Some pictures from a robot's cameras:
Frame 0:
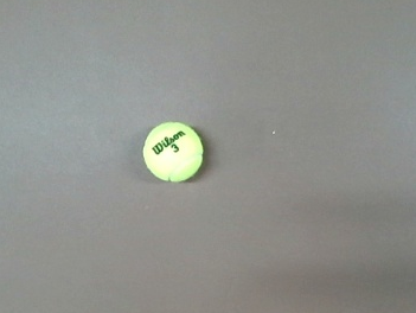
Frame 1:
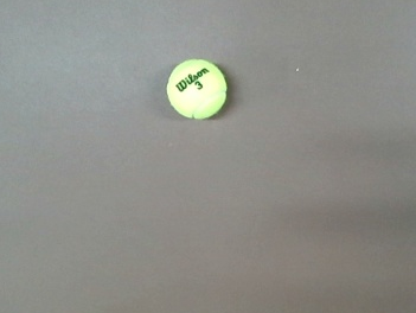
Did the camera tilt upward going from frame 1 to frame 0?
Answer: yes
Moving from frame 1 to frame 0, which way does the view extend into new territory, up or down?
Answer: up
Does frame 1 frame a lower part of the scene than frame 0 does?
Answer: yes
